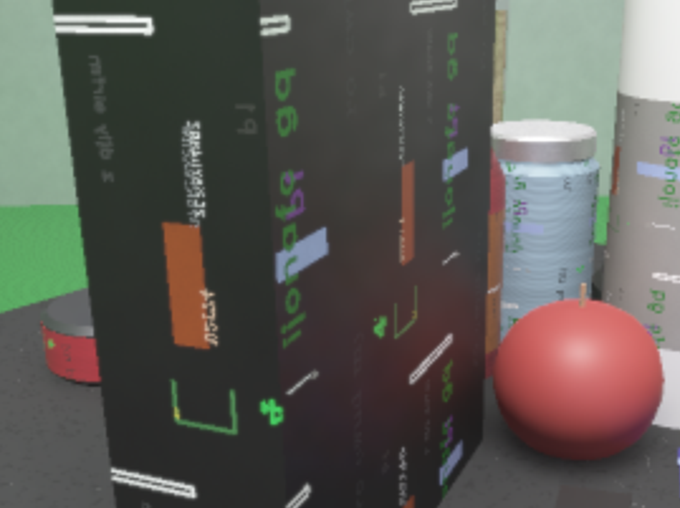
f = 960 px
1. Is the jar near x=547, y=213 nearer the camera than the surface at x=600, y=418, or is it the reverse?
surface at x=600, y=418
2. Need depth of the surface at x=211, y=403 from the camera. In millimetres, please. Leave out the unit.
262
3. Determine whether the surface at x=130, y=137 is positioned at a distance of less than 100 mm from the camera. Write 1 for yes and 0 for no.
0
4. Find the distance between the surface at x=150, y=395 and the camera. In millimetres, please. Leave out the unit.
271
5. what depth is the surface at x=291, y=107 at
In millimetres, please. Leave out the unit.
243
6. What is the distance between the camera and the surface at x=168, y=248? In millimetres, please. Leave out the unit.
254
7. What is the distance between the camera and the surface at x=458, y=410? In millimetres, please. Leave out the unit.
406
8. Calculate the distance from the surface at x=150, y=395 to the jar near x=547, y=213. In millimetres, please. Leave out the unit.
305
